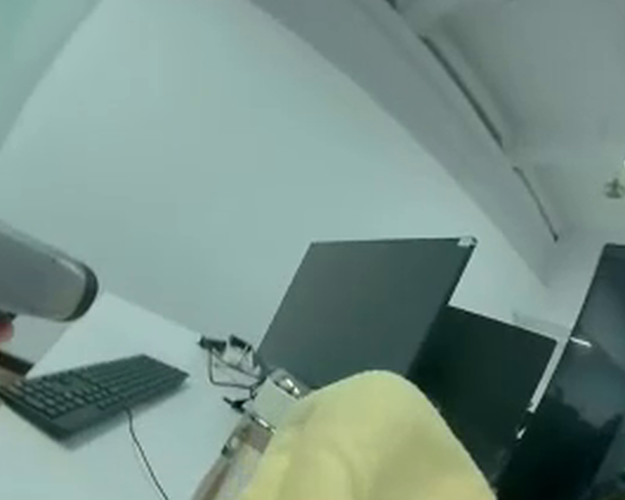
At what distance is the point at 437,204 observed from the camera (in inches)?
110.87

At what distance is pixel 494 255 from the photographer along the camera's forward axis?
3.164 metres

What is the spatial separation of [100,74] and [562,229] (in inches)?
177.99

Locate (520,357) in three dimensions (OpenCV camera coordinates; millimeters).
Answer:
(410, 192, 616)

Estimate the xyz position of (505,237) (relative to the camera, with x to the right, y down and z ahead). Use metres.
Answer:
(1.861, -0.192, 3.277)

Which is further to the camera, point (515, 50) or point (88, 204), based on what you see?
point (515, 50)

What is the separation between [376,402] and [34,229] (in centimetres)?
206.0

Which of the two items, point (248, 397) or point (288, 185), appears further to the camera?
point (288, 185)

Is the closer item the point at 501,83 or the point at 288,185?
the point at 288,185

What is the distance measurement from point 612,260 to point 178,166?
6.529 feet

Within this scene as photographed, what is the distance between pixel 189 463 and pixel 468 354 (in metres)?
0.598

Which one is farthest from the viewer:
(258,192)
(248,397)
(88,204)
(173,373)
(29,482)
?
(258,192)

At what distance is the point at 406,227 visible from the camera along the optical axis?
2.651 m

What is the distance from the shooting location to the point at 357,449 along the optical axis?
0.304 feet

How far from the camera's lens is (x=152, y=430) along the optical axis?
48.0 centimetres

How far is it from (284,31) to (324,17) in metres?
0.383

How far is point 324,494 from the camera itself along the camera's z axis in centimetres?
8.1

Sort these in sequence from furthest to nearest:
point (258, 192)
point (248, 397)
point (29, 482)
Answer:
1. point (258, 192)
2. point (248, 397)
3. point (29, 482)

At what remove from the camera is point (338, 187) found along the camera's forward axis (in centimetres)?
238.9

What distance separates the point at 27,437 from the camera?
0.999 ft

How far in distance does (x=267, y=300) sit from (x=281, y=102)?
1.223m

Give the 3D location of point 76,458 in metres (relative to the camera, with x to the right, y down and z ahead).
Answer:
(-0.280, 0.226, 0.320)

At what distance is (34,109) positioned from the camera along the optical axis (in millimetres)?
1611
